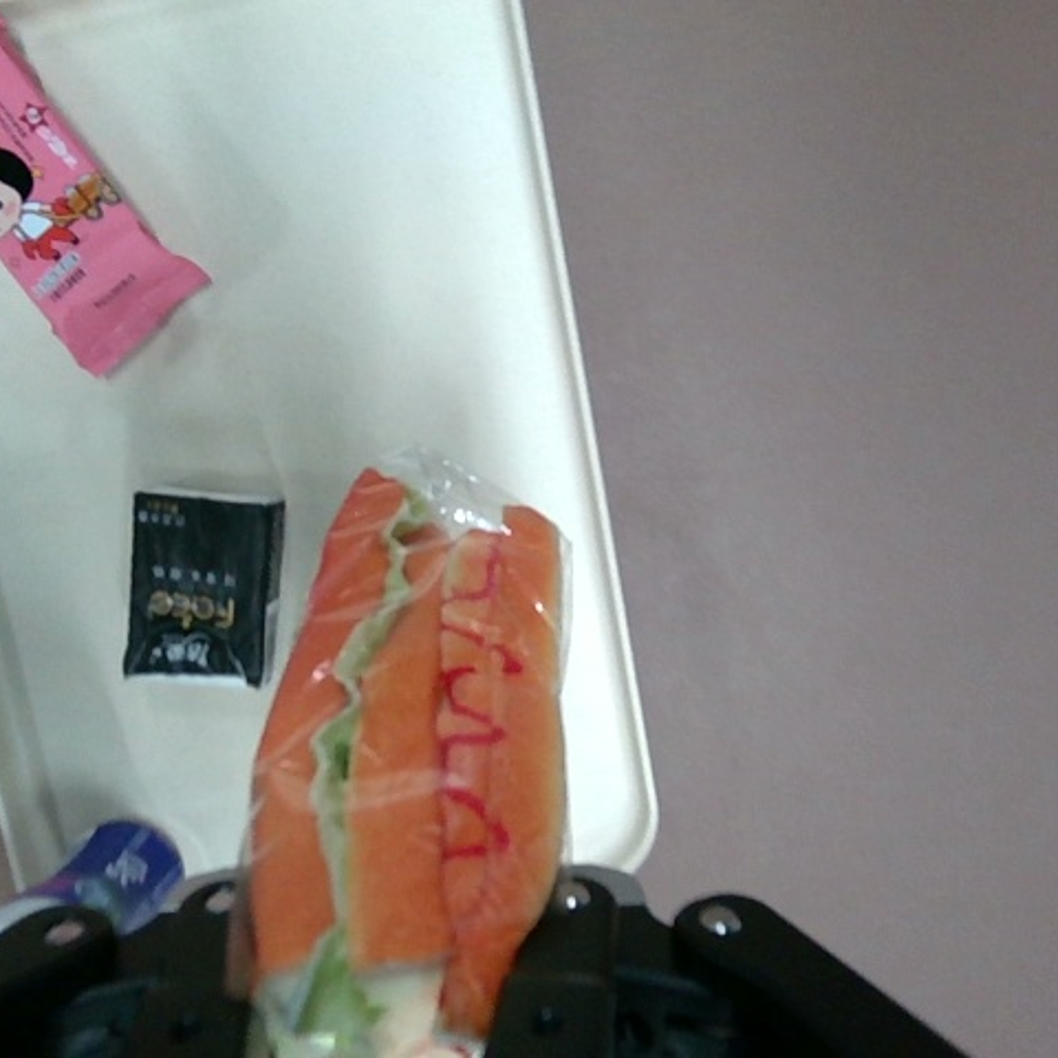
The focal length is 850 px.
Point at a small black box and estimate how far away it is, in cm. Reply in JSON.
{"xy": [206, 587], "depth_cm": 31.4}
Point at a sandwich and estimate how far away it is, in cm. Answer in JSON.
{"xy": [413, 750], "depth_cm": 11.1}
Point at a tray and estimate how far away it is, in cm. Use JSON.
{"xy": [382, 263], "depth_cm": 32.6}
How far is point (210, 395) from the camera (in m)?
0.33
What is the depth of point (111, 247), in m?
0.29
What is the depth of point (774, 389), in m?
0.33
